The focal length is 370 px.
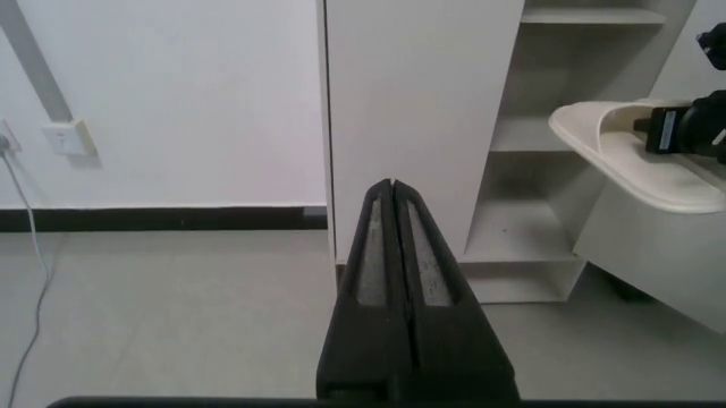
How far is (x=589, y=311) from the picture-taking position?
78.5cm

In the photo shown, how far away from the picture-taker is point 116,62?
2.287 ft

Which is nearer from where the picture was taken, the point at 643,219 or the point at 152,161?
the point at 643,219

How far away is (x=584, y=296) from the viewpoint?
0.811m

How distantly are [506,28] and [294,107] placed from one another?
1.450 ft

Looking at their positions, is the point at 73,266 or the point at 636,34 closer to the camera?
the point at 636,34

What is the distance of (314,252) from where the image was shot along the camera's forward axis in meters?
0.873

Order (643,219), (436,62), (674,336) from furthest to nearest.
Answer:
(674,336), (643,219), (436,62)

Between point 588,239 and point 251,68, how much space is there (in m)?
0.706

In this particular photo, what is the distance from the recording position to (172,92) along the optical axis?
0.732 meters

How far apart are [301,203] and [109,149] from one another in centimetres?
43.0

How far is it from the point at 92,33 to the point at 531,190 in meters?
0.936

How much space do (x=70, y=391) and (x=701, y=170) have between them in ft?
2.969

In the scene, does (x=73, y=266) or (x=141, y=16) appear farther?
(x=73, y=266)

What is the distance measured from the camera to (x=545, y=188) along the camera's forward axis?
2.673 ft

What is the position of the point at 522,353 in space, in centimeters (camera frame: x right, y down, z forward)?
(31.6, 28.1, 70.6)

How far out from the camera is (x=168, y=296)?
0.773 meters

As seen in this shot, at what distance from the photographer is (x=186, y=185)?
2.798 ft

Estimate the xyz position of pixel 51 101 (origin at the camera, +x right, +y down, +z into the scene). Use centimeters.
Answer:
(-60.6, -21.0, 72.0)

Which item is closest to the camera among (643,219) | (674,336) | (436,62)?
(436,62)

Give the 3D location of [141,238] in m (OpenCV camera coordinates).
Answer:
(-0.531, 0.075, 0.893)

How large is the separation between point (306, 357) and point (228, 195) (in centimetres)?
42.0

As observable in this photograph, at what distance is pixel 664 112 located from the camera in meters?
0.329
